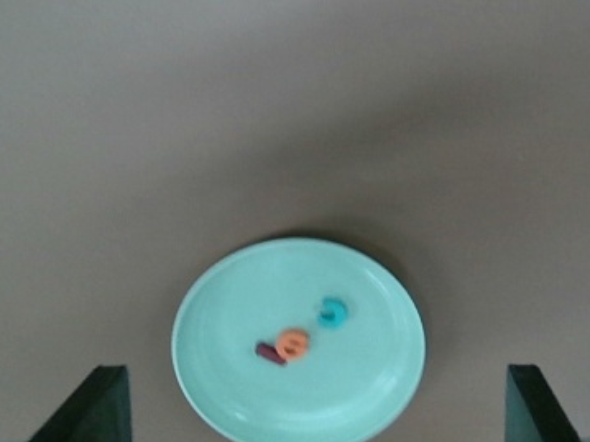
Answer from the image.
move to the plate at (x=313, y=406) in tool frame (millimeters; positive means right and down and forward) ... (-30, 195, 354)
